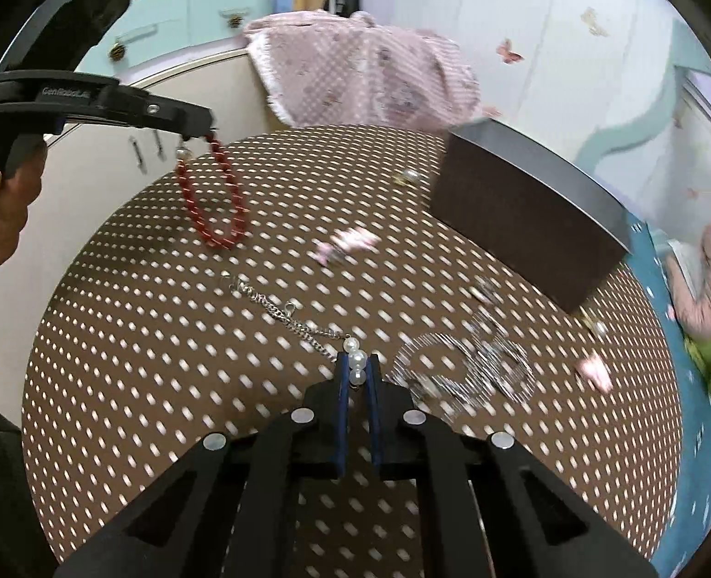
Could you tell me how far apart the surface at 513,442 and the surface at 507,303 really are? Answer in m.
0.116 m.
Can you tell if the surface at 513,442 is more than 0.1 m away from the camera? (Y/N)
N.
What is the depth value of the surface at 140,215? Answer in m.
0.184 m.
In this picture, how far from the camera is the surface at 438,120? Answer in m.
0.895 m.
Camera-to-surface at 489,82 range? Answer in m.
0.968 m.
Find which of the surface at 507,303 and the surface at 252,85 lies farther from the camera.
The surface at 252,85.
